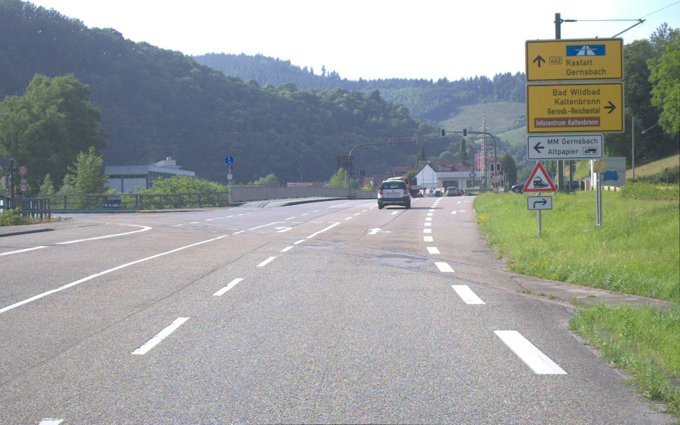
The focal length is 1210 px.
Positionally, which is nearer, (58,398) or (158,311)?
(58,398)

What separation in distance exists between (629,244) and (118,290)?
409 inches

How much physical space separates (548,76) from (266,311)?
1676cm

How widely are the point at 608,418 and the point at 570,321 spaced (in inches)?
203

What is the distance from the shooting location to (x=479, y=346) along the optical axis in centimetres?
1100

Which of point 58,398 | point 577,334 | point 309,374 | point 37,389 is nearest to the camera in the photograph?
point 58,398

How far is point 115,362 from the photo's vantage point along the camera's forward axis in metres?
9.78

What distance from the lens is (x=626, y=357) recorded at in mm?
10170

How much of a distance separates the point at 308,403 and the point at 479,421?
3.86ft

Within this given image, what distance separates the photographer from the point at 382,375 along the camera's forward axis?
9.31 metres

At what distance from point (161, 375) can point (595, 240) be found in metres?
15.4

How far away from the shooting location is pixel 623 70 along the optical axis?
2865 centimetres

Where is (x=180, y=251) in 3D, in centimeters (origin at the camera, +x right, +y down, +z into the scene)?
(-309, 84, 2380)

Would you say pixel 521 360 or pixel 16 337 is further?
pixel 16 337

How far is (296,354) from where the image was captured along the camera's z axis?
406 inches

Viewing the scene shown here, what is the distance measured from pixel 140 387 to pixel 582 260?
1293 cm

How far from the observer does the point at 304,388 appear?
858 centimetres

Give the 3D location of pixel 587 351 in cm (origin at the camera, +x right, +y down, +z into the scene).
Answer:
(219, 125, 1063)

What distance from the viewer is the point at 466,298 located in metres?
15.4

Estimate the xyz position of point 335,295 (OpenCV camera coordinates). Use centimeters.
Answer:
(-3, 111, 1550)

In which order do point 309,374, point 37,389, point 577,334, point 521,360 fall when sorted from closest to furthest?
point 37,389
point 309,374
point 521,360
point 577,334

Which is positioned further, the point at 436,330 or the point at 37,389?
the point at 436,330

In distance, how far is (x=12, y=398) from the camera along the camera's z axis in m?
8.08
